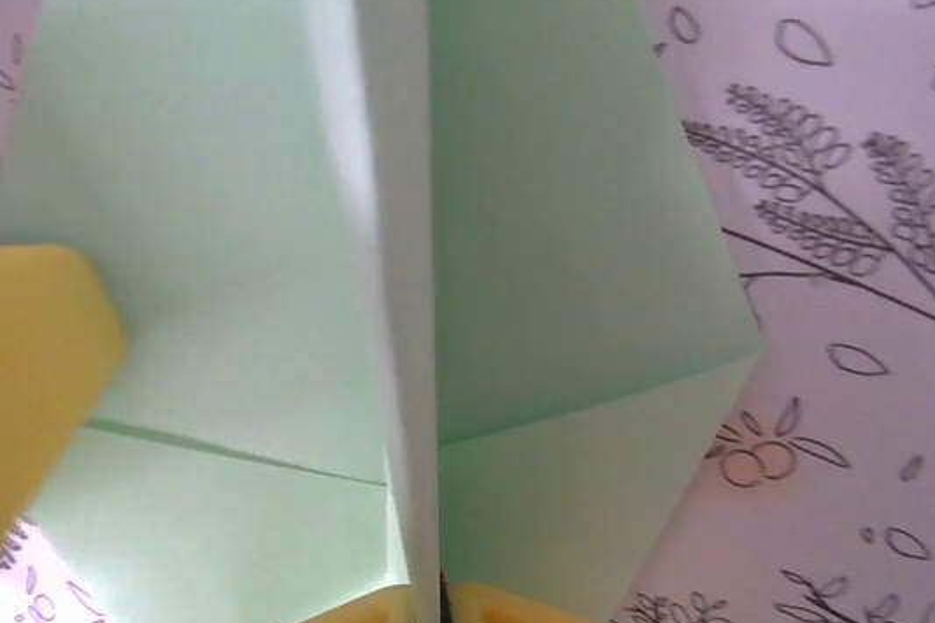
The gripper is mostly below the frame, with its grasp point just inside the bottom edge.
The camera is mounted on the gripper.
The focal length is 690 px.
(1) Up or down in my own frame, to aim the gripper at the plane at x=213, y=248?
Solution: up
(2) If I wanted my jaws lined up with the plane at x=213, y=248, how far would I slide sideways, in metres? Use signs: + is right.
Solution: -0.036
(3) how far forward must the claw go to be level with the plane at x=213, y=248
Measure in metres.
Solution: 0.039
